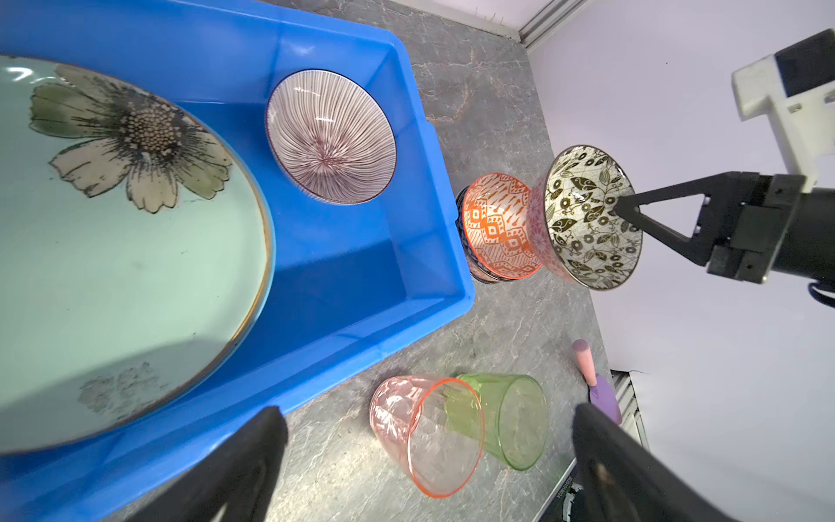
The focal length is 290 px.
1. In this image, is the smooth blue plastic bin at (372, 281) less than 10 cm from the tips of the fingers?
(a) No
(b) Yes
a
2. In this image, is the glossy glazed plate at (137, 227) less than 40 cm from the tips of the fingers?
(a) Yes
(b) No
a
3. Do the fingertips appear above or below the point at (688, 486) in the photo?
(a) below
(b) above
b
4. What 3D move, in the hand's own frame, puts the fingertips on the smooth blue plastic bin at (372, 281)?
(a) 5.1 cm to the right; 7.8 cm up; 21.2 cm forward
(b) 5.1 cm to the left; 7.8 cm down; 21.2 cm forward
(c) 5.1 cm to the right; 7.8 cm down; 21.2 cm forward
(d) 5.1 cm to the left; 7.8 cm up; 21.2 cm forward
b
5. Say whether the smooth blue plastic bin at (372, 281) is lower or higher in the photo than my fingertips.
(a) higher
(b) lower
a
